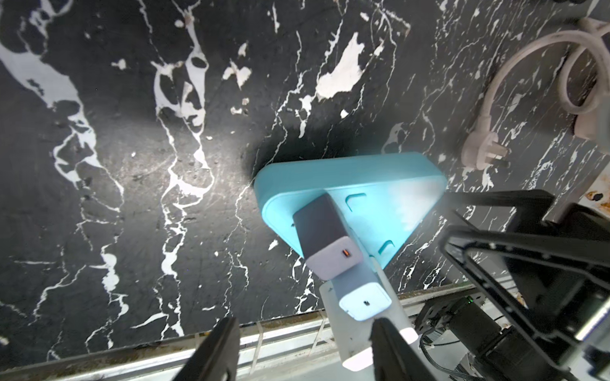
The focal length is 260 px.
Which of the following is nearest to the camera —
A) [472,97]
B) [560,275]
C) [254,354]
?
[560,275]

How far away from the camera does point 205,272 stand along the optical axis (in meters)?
0.191

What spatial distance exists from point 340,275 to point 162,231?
0.114 m

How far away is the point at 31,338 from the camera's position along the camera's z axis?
15.9cm

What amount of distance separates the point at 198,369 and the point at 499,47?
285 millimetres

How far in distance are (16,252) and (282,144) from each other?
0.151 meters

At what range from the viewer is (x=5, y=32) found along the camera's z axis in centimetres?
9.9

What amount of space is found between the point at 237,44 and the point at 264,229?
0.387 feet

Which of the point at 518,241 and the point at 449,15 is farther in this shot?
the point at 449,15

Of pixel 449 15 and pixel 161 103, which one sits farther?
pixel 449 15

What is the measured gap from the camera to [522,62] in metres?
0.233

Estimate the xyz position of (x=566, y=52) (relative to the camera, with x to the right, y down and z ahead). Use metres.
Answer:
(0.265, -0.132, 0.255)

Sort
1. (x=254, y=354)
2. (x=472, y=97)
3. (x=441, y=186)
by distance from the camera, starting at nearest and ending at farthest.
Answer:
(x=441, y=186) → (x=472, y=97) → (x=254, y=354)

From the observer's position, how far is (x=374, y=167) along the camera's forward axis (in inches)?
6.63

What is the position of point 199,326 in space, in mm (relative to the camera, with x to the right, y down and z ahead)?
(-87, 106, 214)

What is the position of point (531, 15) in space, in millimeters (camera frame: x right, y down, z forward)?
(190, -137, 211)

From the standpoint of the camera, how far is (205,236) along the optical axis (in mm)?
177

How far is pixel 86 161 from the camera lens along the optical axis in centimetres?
12.9

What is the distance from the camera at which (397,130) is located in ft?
0.676

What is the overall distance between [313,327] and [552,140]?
37.7 centimetres

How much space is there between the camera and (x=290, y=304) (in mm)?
251

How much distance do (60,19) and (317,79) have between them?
0.120m

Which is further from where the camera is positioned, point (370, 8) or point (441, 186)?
point (441, 186)
